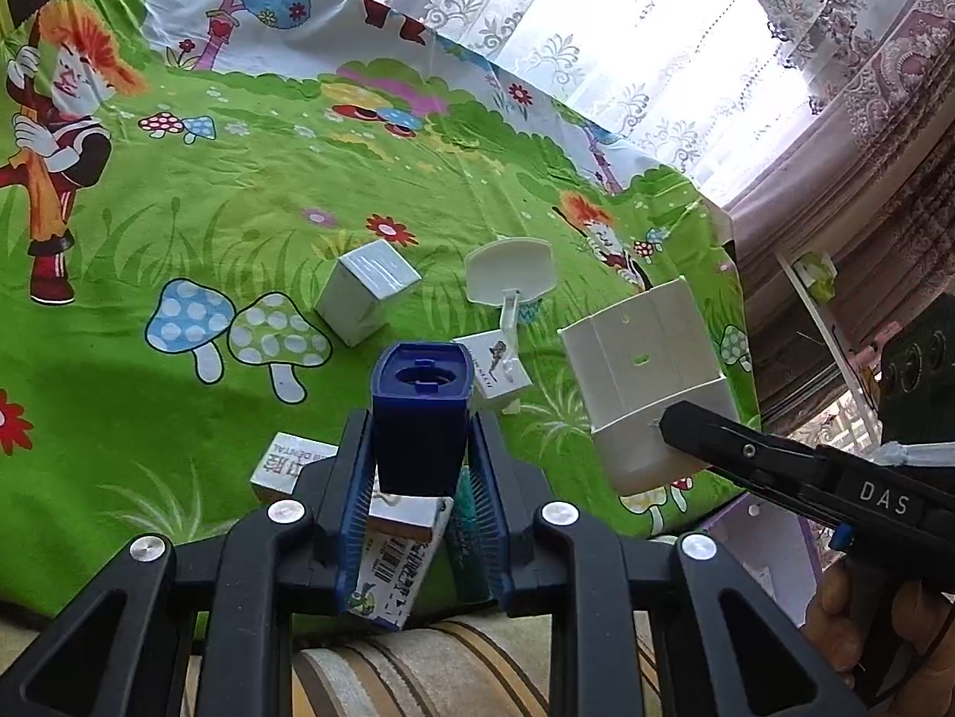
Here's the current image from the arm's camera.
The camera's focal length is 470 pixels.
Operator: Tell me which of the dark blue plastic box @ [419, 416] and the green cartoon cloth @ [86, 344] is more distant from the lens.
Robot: That's the green cartoon cloth.
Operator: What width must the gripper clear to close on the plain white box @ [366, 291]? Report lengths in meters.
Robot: Around 0.034 meters across.
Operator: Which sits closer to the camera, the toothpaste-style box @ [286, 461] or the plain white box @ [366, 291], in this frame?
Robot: The nearer one is the toothpaste-style box.
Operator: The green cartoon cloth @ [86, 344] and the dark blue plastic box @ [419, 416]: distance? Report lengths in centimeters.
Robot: I get 17.8 centimeters.
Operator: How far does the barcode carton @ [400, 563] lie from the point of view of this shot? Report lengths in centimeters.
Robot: The barcode carton @ [400, 563] sits about 17.7 centimeters away.
